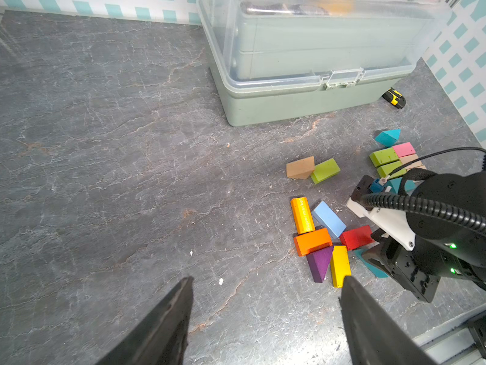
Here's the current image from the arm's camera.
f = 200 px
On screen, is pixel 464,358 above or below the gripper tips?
Below.

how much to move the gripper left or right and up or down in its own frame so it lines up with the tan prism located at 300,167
Right: 0.066 meters / down: 0.072 meters.

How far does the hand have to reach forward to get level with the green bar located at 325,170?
Approx. 0.301 meters.

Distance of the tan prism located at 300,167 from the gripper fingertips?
Approx. 0.307 meters.

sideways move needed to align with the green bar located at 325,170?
Right: 0.117 meters.

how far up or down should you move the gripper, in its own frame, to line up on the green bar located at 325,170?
Down: 0.083 meters.

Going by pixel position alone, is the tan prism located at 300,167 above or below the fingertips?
Above.

